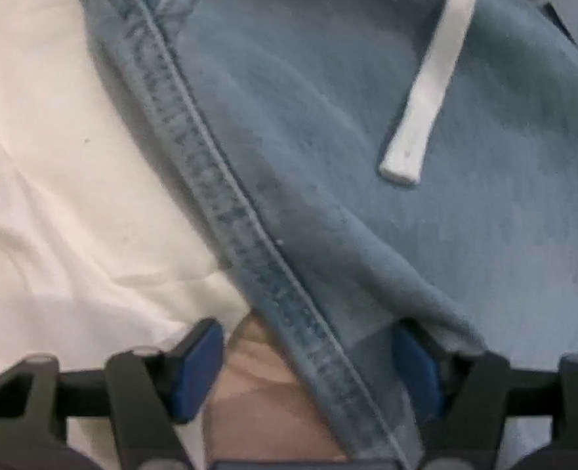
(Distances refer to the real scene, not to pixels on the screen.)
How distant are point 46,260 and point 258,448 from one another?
0.289 ft

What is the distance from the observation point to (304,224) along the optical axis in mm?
138

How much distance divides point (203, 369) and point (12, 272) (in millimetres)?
72

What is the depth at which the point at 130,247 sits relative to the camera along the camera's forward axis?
0.148 metres

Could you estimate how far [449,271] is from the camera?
170 millimetres

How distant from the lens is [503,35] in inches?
6.98

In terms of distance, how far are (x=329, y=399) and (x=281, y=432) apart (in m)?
0.021

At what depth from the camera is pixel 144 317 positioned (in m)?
0.145

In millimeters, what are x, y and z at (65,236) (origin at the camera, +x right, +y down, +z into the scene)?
(-71, 1, 143)

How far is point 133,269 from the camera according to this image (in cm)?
14.7

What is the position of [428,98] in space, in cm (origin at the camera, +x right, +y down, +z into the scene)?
(5.4, -5.3, 18.0)

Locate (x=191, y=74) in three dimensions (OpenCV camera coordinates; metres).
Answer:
(-0.031, -0.050, 0.145)

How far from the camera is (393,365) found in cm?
13.7

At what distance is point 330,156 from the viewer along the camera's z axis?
0.163 m

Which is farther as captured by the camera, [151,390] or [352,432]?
[352,432]

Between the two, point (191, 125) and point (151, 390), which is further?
point (191, 125)

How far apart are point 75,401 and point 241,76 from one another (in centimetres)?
11.1

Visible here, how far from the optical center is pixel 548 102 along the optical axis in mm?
186

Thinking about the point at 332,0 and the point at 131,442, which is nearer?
the point at 131,442

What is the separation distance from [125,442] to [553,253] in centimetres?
18.0
